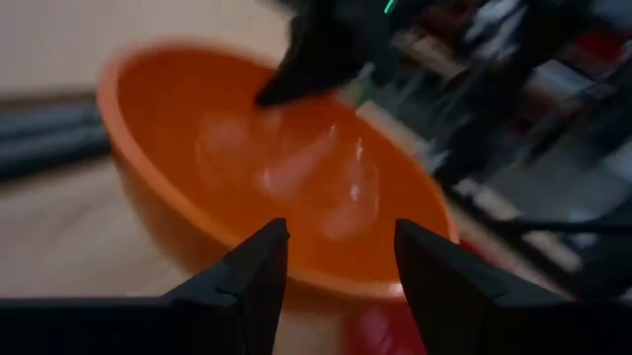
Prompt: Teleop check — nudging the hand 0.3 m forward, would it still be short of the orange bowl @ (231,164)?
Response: no

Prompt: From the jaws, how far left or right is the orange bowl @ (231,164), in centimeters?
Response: 7.9 cm left

